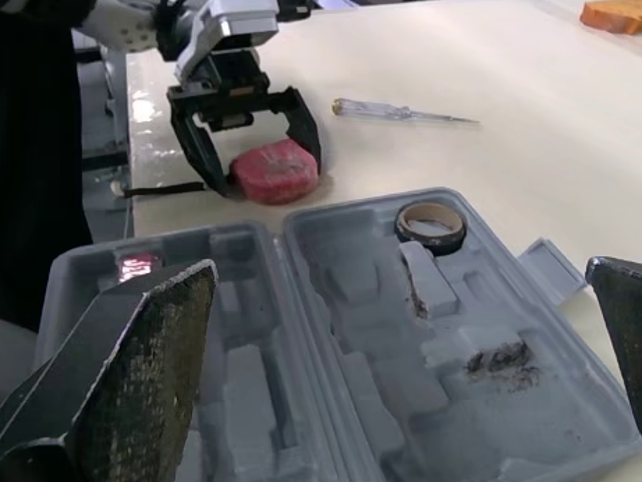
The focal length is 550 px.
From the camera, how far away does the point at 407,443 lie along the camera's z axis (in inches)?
8.93

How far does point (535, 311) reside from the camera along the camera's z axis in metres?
0.274

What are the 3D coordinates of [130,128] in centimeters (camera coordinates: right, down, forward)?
(-16.6, -9.8, 48.7)

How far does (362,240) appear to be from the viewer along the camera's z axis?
0.332 m

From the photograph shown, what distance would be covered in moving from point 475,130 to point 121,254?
0.290 metres

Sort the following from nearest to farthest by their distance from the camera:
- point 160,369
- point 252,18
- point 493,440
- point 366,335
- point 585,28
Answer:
1. point 160,369
2. point 493,440
3. point 366,335
4. point 252,18
5. point 585,28

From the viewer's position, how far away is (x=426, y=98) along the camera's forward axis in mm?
497

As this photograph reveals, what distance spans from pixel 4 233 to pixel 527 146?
2.518ft

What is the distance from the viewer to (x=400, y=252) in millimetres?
318

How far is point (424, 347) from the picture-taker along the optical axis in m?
0.264

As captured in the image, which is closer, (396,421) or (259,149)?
(396,421)

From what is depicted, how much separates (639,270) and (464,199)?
10.35 inches

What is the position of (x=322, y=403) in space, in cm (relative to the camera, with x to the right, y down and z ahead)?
(0.1, 7.0, 23.8)

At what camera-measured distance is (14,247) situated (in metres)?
0.855

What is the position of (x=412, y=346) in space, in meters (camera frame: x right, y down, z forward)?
(0.045, 0.052, 0.268)

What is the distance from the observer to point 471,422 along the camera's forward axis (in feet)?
0.774

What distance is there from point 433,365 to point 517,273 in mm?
77

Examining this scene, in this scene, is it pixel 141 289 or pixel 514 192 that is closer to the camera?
pixel 141 289

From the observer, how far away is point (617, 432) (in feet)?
0.738

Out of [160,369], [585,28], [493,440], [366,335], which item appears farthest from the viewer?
[585,28]

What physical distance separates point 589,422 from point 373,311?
0.114 m

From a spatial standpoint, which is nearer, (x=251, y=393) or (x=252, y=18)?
(x=251, y=393)

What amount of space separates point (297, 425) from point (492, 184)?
0.230 meters
